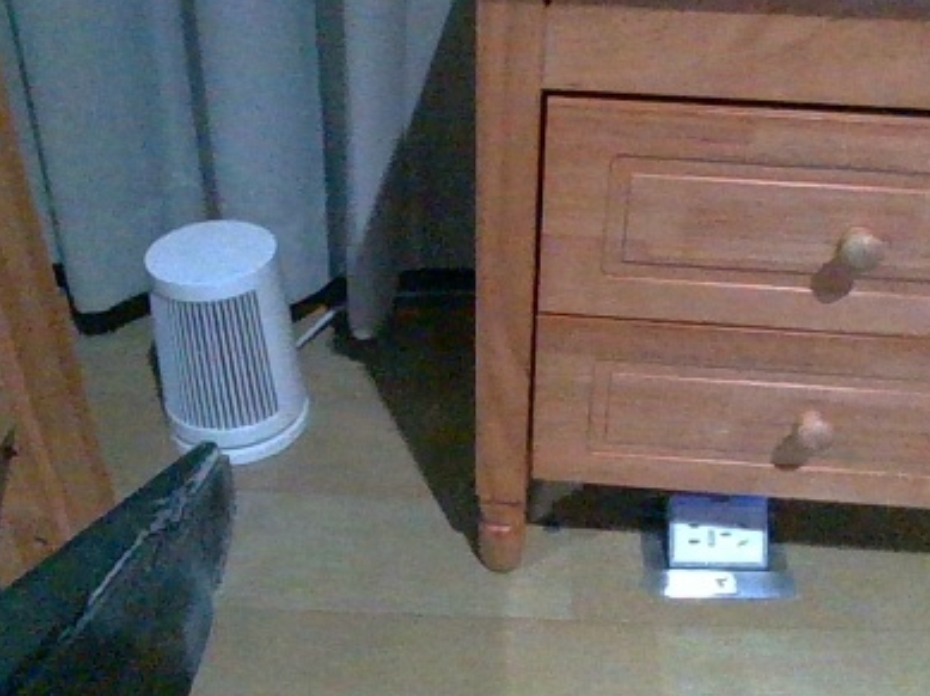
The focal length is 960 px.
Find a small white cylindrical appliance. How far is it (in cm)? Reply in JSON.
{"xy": [230, 379], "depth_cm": 83.4}
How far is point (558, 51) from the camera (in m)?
0.528
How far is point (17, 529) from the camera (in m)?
0.562
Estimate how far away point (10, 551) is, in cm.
56.8
